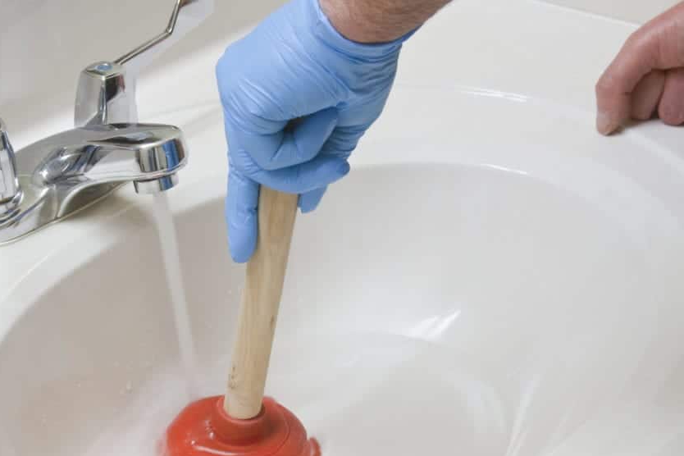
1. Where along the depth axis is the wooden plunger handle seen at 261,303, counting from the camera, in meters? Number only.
0.896
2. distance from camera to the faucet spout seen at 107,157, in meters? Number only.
0.910
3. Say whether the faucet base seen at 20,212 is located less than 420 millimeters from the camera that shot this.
Nope
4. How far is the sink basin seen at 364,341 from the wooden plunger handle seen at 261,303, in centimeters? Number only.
19.4
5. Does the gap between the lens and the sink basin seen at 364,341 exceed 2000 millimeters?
Nope
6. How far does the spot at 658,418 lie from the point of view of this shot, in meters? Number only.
0.805
